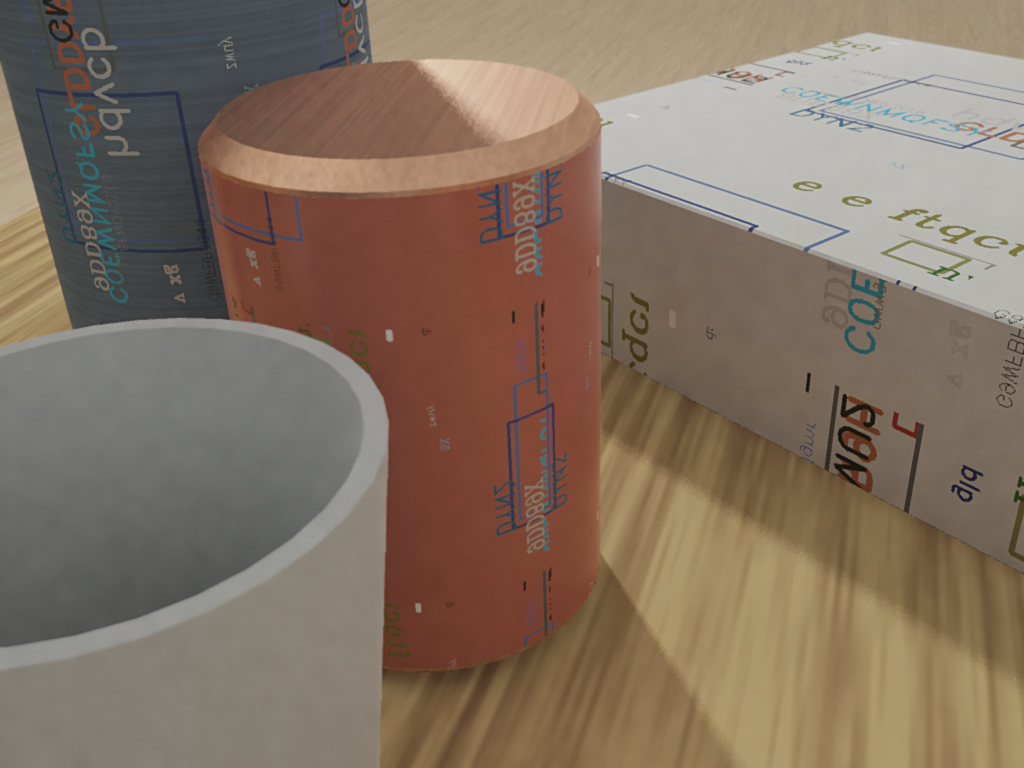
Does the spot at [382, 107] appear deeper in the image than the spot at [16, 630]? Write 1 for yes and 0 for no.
1
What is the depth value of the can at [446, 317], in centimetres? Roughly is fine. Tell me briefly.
From the viewpoint of this photo, the can at [446, 317] is 18cm away.
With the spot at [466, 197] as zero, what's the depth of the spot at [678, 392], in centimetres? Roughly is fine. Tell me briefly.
How much farther the spot at [678, 392] is than the spot at [466, 197] from the camera: 15cm.
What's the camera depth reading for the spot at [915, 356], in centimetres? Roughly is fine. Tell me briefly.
The spot at [915, 356] appears at a camera distance of 25cm.
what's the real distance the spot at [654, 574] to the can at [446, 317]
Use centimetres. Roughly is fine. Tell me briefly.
The estimated distance from the can at [446, 317] to the spot at [654, 574] is 10cm.
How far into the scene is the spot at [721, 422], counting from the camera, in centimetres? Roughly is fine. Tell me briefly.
The spot at [721, 422] sits 31cm from the camera.
